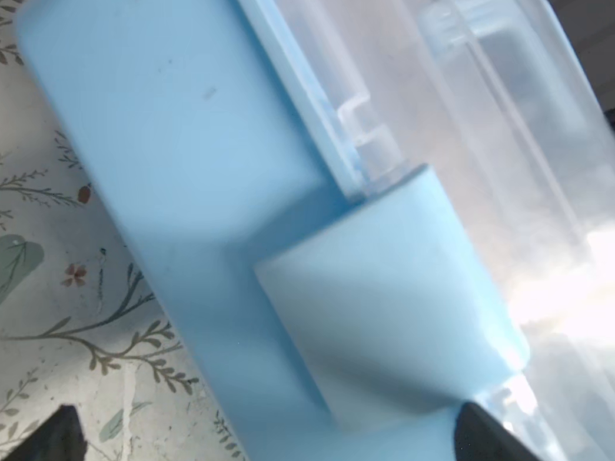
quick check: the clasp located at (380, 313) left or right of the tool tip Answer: Should be right.
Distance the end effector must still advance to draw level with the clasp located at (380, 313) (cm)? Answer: 0.8 cm in the pointing direction.
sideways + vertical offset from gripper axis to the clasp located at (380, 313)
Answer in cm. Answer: It's 2.6 cm right and 2.6 cm up in the gripper's frame.
